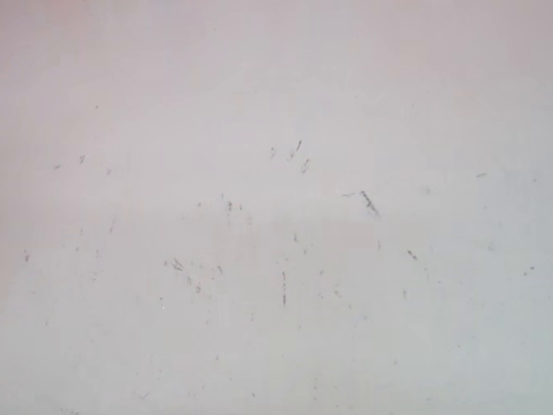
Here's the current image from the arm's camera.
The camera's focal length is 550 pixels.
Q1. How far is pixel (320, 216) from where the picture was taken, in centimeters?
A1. 25.2

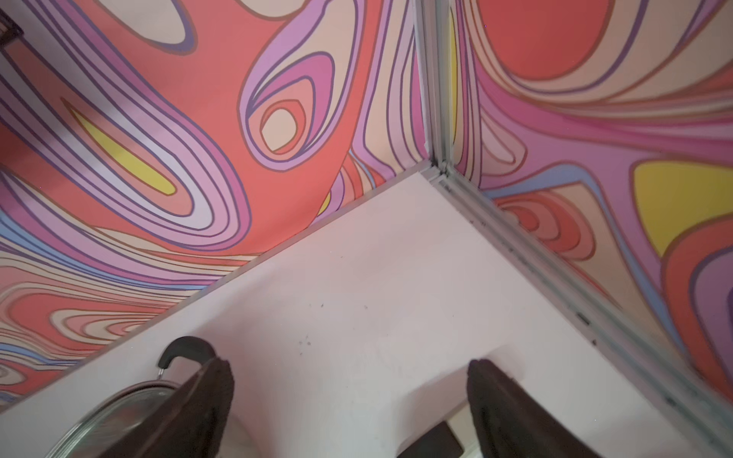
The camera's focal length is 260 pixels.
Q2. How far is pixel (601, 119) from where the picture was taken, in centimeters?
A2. 23.0

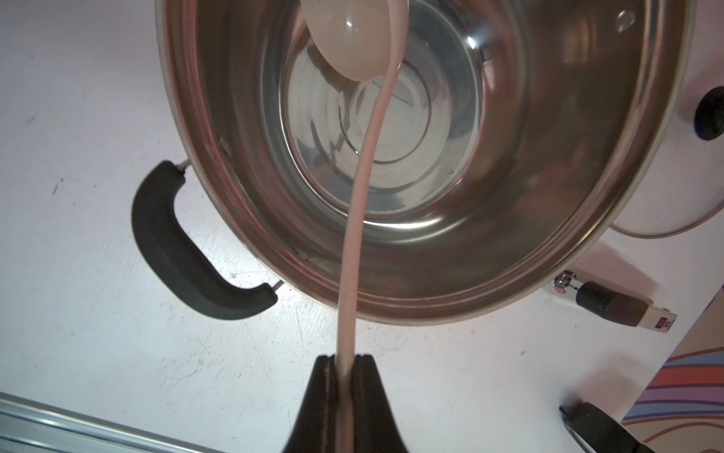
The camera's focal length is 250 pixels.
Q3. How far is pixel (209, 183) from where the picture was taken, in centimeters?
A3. 13.0

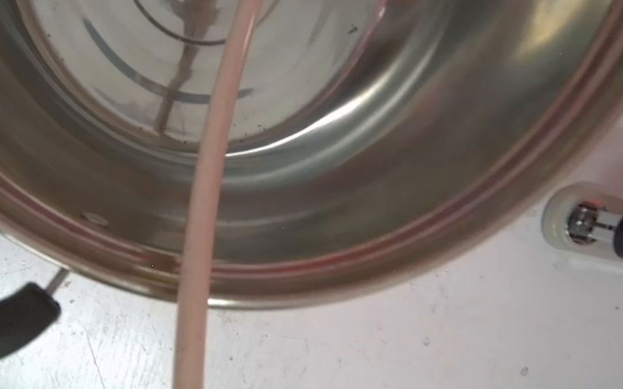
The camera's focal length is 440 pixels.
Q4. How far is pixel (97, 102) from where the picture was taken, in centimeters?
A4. 20.3

